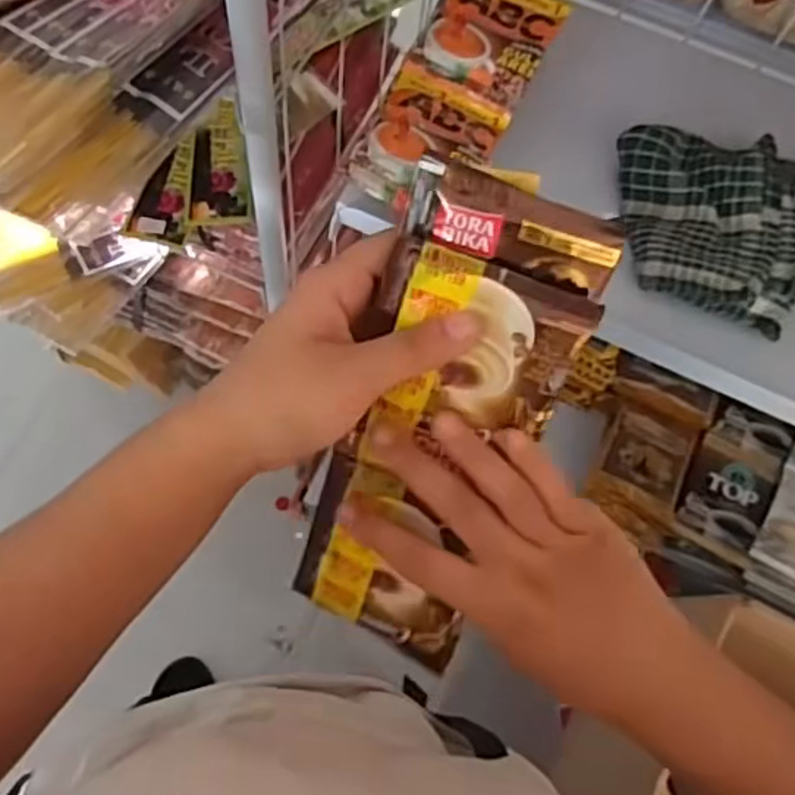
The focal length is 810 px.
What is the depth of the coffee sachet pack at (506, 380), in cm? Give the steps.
Edges: (530, 191), (357, 621)
Physical size ~ 21.1 cm
Apparent size = sqrt((530 - 357)**2 + (621 - 191)**2) = 463 px
Depth = focal length * physical size / apparent size = 810 * 21.1 / 463 = 36.9 cm
